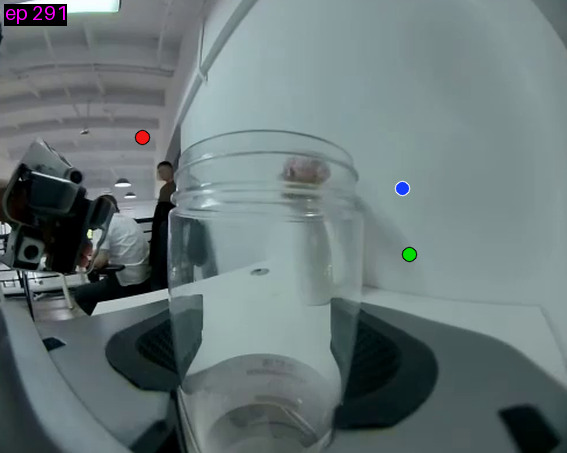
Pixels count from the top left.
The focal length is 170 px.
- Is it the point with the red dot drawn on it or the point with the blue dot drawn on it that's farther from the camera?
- the point with the red dot drawn on it
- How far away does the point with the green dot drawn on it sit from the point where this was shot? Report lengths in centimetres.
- about 32.6 centimetres
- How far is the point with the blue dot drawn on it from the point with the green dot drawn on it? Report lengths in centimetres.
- about 13.6 centimetres
